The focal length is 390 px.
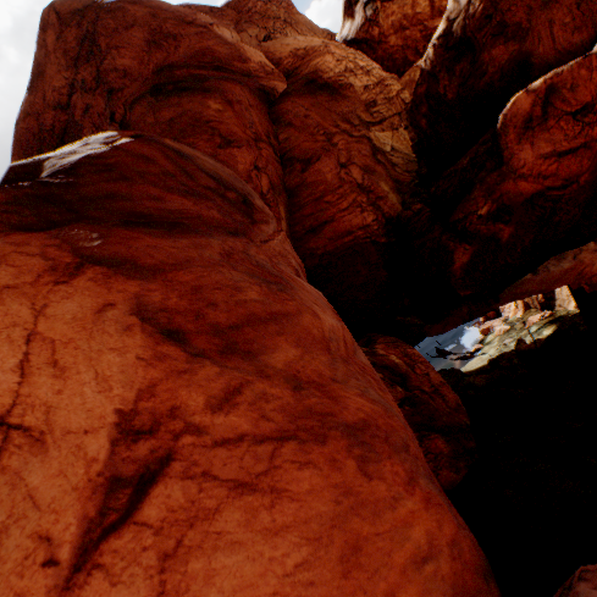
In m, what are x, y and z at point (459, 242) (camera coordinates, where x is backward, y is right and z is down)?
(-16.85, 6.61, -2.25)

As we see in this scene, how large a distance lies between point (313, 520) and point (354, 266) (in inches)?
614

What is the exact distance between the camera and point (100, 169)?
10.3 meters

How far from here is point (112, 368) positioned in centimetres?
646

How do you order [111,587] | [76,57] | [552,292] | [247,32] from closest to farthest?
[111,587] < [76,57] < [247,32] < [552,292]

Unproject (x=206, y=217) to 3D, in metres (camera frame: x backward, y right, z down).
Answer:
(-10.93, -2.57, -2.21)

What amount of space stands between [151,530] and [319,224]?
16991mm

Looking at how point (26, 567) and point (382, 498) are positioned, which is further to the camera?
point (382, 498)

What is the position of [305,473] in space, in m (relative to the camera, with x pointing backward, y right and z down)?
(-6.52, 0.12, 3.01)

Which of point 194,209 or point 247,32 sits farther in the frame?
point 247,32

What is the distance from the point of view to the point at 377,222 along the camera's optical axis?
2071 centimetres

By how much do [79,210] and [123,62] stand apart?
50.1 ft

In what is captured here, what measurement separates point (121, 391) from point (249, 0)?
116 feet

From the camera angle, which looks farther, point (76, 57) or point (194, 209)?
point (76, 57)

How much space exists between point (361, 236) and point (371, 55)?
65.5 feet

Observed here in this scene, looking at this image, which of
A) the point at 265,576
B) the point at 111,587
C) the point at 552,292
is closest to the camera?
the point at 111,587

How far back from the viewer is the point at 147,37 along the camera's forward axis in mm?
20861

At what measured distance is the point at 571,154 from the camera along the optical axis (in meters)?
14.3

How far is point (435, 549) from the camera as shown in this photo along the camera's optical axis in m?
6.88

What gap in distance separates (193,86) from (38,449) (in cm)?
1814

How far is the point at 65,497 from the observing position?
5603mm

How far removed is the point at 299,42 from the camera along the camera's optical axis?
24.3m

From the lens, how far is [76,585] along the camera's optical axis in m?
4.92
